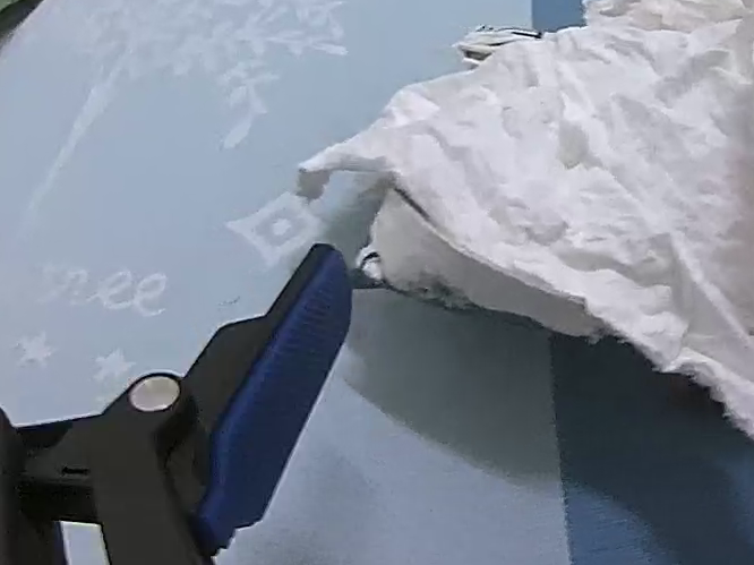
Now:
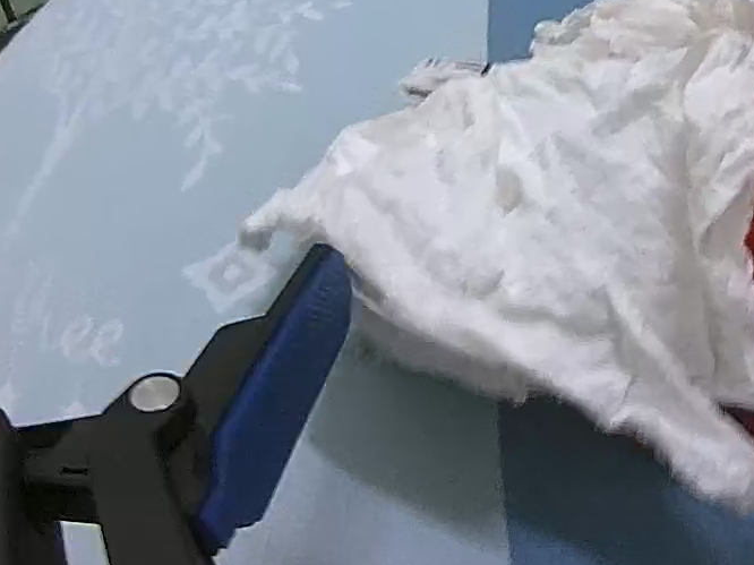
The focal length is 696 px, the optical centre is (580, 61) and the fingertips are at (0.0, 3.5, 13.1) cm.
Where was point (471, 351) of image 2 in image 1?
[542, 292]
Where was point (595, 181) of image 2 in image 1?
[660, 139]
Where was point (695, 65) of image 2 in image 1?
out of view
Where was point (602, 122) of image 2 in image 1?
[664, 86]
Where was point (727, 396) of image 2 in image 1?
out of view
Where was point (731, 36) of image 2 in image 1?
out of view
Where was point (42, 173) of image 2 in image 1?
[75, 135]
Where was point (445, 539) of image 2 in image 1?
[497, 484]
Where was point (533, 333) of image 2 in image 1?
[596, 279]
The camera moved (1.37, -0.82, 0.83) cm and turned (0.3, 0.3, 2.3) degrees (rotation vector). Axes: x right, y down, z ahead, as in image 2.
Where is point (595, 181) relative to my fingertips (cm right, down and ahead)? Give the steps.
Match in image 1: (660, 139)
Lens distortion: small
Without the rotation = (660, 139) rotated by (-0.3, -0.3, -2.3) degrees = (659, 139)
Disparity in x = 659 - 595 = 64 px
Pixels from centre = 659 - 580 = 79 px
Depth = (focal length * move right - pixels from centre * move ahead) / disparity = (696 * 1.37 - 79 * 0.83) / 64 = (953.52 - 65.57) / 64 = 887.95 / 64 = 13.9 cm
Right of the camera = (x - centre x) * depth / focal length = (595 - 580) * 13.9 / 696 = 0.3 cm
Down from the camera = (y - centre y) * depth / focal length = (181 - 61) * 13.9 / 696 = 2.4 cm
From the fingertips = (right, down, depth) - fingertips = (0.3, 2.4, 13.9) - (0.0, 3.5, 13.1) = (0.3, -1.1, 0.8) cm
Would the fingertips close on that exact spot? maybe
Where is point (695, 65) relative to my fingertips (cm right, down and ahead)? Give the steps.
Match in image 1: out of view, so can't triangulate
Depth by eye ~ 15.3 cm
Right of the camera = (x - centre x) * depth / focal length = (695 - 580) * 15.3 / 696 = 2.5 cm
Down from the camera = (y - centre y) * depth / focal length = (65 - 61) * 15.3 / 696 = 0.1 cm
From the fingertips = (right, down, depth) - fingertips = (2.5, 0.1, 15.3) - (0.0, 3.5, 13.1) = (2.5, -3.4, 2.2) cm
Would the fingertips close on that exact spot? no
